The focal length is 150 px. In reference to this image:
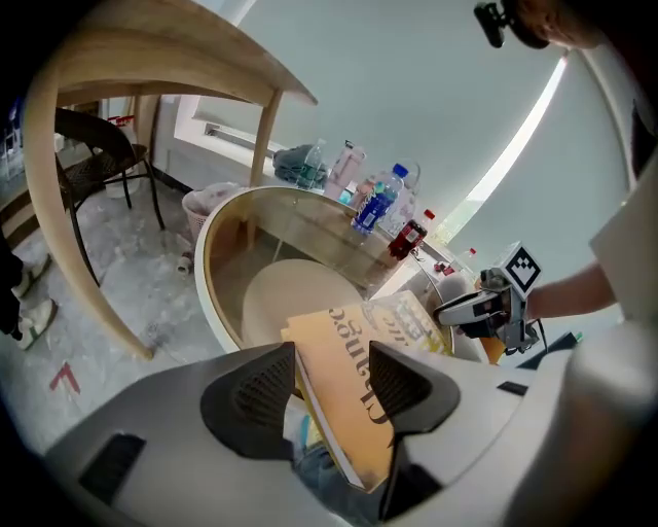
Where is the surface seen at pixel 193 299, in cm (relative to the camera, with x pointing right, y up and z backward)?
(-53.3, -13.3, -48.7)

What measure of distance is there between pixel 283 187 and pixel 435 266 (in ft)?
2.595

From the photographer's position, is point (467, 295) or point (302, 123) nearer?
point (467, 295)

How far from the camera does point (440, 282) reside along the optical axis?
45.9 centimetres

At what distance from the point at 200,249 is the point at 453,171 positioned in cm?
101.7

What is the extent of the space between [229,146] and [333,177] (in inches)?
28.97

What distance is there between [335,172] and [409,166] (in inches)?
16.45

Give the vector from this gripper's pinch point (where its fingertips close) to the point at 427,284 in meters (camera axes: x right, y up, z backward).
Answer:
(0.300, -0.009, -0.336)

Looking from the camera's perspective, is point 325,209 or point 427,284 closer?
point 427,284

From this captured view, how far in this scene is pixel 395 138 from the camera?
1.946 ft

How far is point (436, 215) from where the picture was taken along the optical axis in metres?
0.766

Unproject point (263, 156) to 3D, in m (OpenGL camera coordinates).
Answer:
(-0.248, 0.404, -0.486)

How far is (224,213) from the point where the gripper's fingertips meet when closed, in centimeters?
28.8

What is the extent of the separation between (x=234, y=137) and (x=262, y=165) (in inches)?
24.69

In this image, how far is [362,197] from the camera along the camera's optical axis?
0.569 m

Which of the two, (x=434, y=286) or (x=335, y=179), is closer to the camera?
(x=434, y=286)

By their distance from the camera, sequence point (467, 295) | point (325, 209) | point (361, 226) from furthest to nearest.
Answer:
point (325, 209) → point (361, 226) → point (467, 295)

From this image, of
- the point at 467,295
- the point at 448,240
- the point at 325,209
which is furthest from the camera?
the point at 448,240

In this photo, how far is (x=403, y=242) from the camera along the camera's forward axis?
38.7cm

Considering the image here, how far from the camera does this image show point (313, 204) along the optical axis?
1.698 ft

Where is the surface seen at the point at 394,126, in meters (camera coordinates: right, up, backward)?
(0.303, 0.659, -0.560)

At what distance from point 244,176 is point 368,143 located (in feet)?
2.020

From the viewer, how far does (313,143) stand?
2.233 feet

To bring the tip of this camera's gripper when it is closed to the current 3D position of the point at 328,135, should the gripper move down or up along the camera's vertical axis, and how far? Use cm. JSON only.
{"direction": "up", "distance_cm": 70.4}

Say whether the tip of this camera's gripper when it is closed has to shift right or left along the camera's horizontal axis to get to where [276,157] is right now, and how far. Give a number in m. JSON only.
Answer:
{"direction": "left", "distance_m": 0.245}

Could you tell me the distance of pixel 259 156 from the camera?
1.555ft

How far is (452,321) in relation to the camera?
212 millimetres
